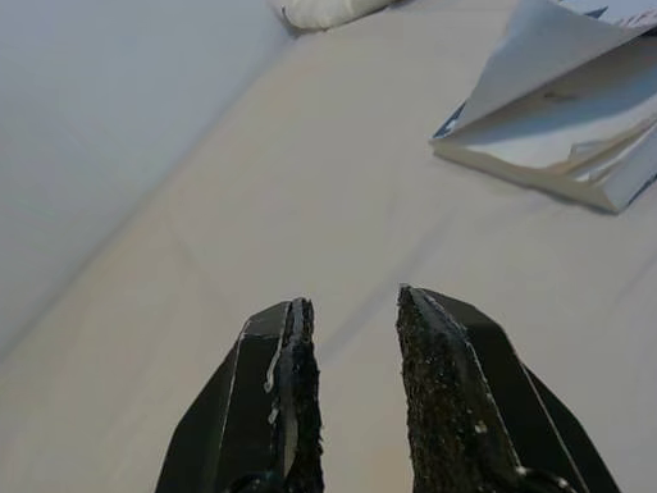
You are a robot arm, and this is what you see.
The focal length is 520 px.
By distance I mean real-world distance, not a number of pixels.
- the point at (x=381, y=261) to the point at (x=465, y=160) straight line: 74 mm
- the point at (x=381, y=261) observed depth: 291 mm
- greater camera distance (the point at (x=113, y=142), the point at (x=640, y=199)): The point at (x=113, y=142)
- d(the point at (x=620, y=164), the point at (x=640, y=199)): 18 mm
